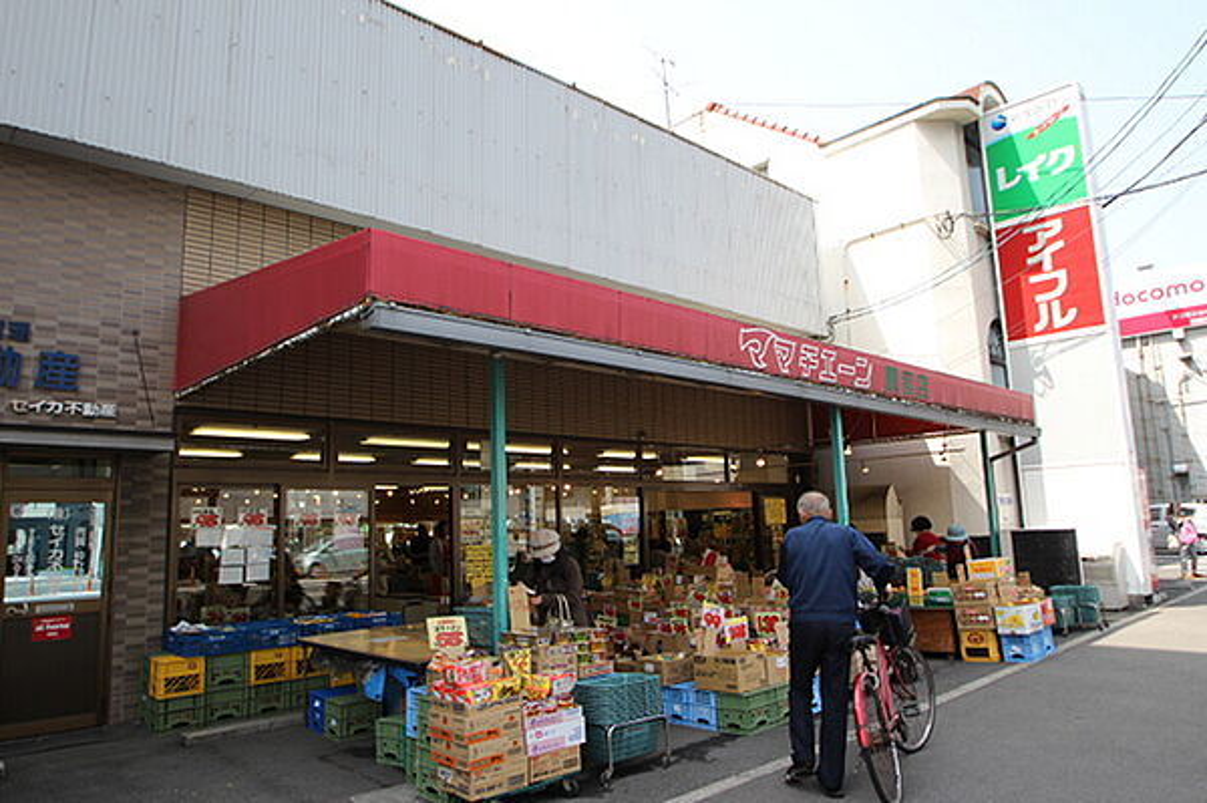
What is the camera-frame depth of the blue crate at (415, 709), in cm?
578.1
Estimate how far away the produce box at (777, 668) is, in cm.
738.7
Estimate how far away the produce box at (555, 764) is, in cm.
546.9
